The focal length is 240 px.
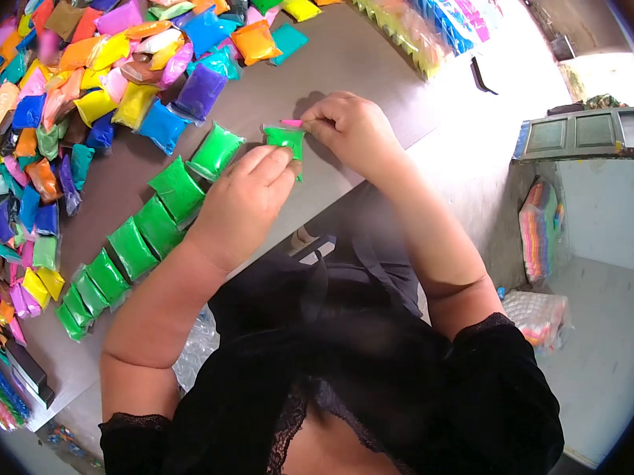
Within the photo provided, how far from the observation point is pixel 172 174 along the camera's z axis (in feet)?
0.783

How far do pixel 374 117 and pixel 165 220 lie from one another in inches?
10.12

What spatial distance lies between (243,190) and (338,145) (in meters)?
0.110

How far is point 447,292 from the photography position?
0.910 ft

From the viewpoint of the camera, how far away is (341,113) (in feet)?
0.731

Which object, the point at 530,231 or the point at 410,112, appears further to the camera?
the point at 530,231

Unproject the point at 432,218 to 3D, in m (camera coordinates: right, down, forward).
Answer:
(0.126, -0.020, 0.246)

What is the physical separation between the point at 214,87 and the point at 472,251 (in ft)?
1.196

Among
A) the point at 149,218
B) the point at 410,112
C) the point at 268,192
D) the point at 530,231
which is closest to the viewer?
the point at 268,192

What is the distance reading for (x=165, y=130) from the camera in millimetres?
225

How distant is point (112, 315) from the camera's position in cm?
22.1

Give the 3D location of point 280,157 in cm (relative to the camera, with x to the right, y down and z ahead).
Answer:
(-3.6, -7.9, 22.9)

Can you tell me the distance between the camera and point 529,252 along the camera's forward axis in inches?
55.89

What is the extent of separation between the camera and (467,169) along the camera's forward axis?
46.51 inches

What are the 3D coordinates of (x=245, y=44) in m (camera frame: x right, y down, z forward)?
(-0.087, -0.237, 0.220)

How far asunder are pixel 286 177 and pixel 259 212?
1.92 inches

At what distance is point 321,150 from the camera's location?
29.9cm

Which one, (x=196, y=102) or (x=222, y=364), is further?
(x=222, y=364)

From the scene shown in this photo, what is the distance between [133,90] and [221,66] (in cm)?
11.8

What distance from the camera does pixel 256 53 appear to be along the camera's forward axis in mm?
226

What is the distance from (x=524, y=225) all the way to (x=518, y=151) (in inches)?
22.41

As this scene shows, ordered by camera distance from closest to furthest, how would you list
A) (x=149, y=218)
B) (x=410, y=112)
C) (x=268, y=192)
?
1. (x=268, y=192)
2. (x=149, y=218)
3. (x=410, y=112)

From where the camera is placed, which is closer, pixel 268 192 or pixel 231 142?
pixel 268 192
